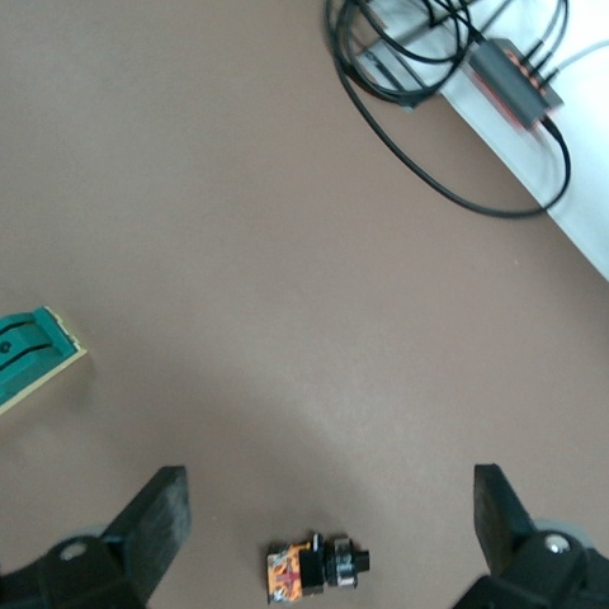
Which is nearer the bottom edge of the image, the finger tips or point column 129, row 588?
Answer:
point column 129, row 588
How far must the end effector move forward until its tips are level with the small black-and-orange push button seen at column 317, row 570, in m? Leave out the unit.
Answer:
0.178
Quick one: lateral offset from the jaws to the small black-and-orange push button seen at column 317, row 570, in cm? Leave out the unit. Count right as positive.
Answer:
-2.0
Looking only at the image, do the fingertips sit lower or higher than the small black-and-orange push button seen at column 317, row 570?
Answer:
higher
